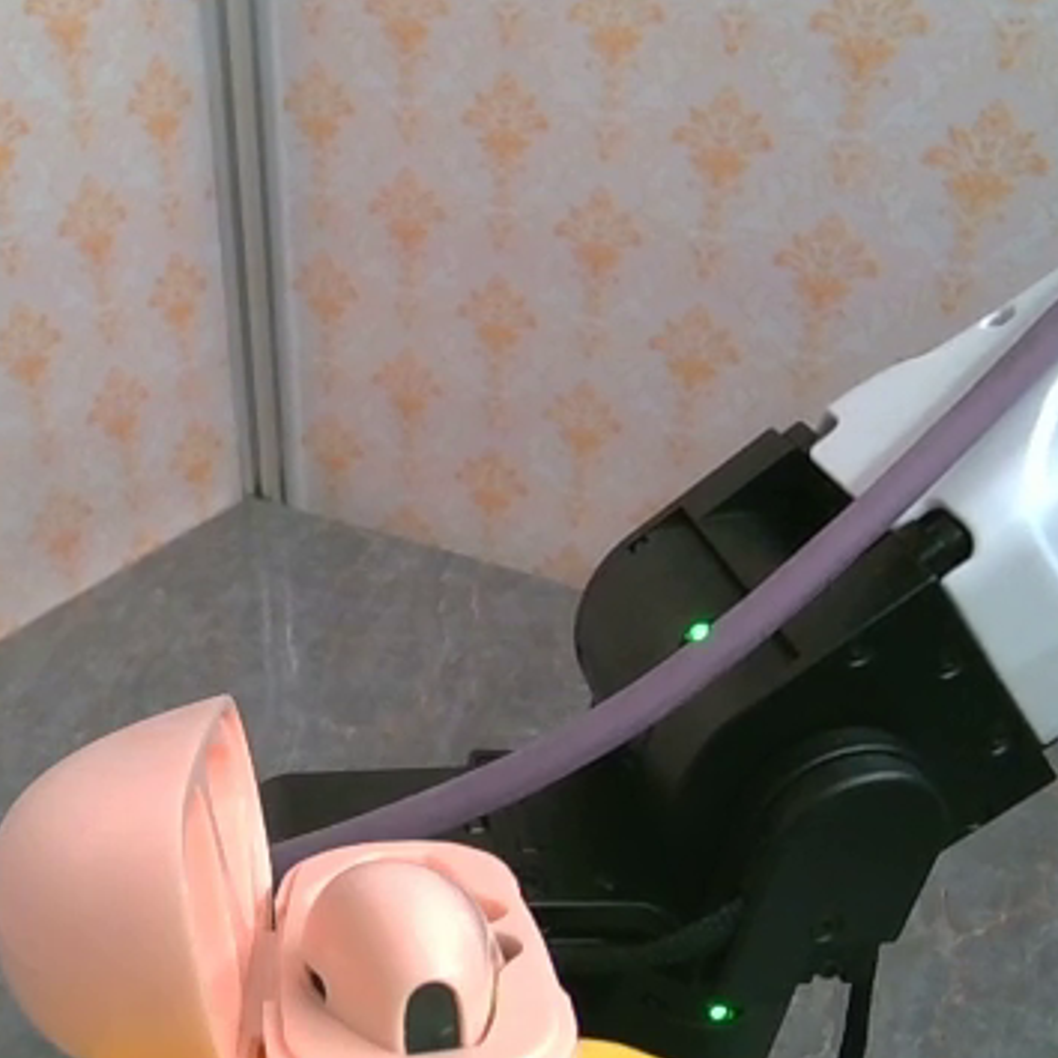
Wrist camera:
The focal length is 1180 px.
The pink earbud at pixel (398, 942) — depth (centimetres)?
Looks like 7.1 centimetres.
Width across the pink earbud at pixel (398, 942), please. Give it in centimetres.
I'd say 1.2 centimetres.
